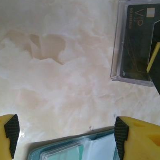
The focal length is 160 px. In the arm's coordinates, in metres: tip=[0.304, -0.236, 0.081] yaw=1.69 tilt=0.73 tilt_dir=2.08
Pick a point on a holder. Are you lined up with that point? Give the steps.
Holder: pixel (72, 154)
Spot straight below the gripper: (18, 90)
Offset right in the picture ≈ 0.054 m
Offset up in the picture ≈ -0.086 m
Picture right, in the arm's axes = (cos(yaw), sin(yaw)) = (cos(1.69), sin(1.69)) = (-0.119, 0.993)
Picture up, in the arm's axes = (-sin(yaw), cos(yaw)) = (-0.993, -0.119)
Move = offset right × picture right + offset up × picture up = 0.054 × (-0.119, 0.993) + (-0.086) × (-0.993, -0.119) = (0.079, 0.064) m
Goal = tip + move = (0.304, -0.236) + (0.079, 0.064) = (0.383, -0.172) m
Distance to move = √(0.079² + 0.064²) = 0.102 m
Lined up (within 0.02 m)? 0.102 ≥ 0.02, so no
